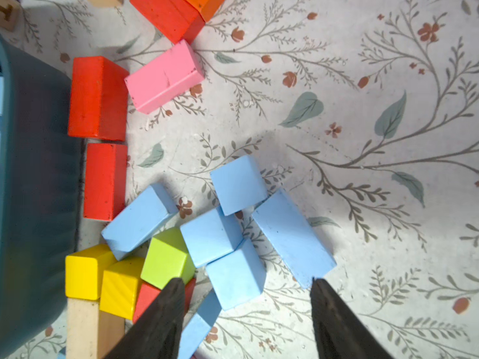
> State the lateral offset of the blue block at <286, 227> with respect to the gripper tips. I need it in millimetres.
26 mm to the right.
> How far forward until the jaws are level with the blue cube at <133, 226> in millimetres?
About 76 mm.
> For alignment with the blue cube at <133, 226>, what lateral step should the arm take in millimetres?
94 mm to the left.
